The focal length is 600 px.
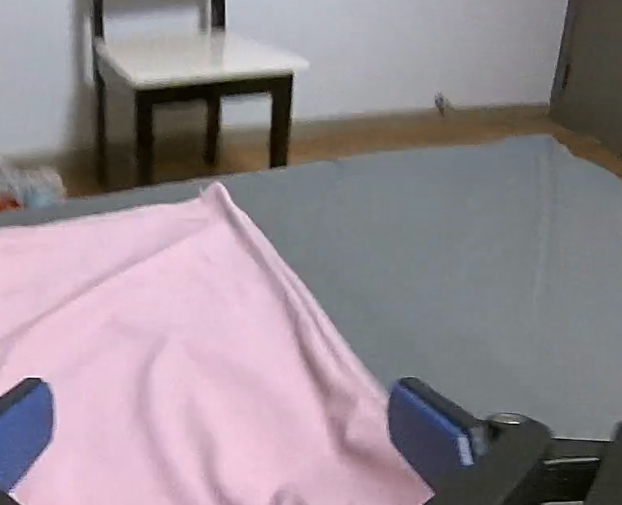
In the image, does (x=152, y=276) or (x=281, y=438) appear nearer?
(x=281, y=438)

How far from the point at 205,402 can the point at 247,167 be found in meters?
1.45

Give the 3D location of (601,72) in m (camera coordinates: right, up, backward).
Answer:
(1.275, 0.762, -2.353)

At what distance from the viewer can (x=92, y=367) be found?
0.34 metres

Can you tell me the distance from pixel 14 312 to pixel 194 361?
5.08 inches

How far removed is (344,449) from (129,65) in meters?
1.04

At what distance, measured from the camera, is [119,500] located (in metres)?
0.27

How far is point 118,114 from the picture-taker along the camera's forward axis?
1605mm

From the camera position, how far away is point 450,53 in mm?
2147

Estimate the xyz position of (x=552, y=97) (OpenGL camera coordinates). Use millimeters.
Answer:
(1122, 699, -2594)

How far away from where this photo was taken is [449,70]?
7.154 ft

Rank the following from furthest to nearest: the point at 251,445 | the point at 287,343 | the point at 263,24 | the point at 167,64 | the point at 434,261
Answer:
the point at 263,24, the point at 167,64, the point at 434,261, the point at 287,343, the point at 251,445

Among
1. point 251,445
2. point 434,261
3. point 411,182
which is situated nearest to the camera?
point 251,445

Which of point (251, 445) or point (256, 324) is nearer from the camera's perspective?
point (251, 445)

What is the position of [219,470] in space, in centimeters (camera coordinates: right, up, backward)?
(-4.4, -10.9, -28.9)

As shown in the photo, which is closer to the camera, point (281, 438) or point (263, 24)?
point (281, 438)

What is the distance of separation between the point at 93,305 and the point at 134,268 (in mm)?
50

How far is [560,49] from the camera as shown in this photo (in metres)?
2.48

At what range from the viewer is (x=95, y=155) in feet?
5.11

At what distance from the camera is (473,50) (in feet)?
7.21

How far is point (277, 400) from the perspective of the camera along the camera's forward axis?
34.1 cm

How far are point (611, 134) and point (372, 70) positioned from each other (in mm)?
1176

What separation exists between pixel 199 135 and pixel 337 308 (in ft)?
4.71
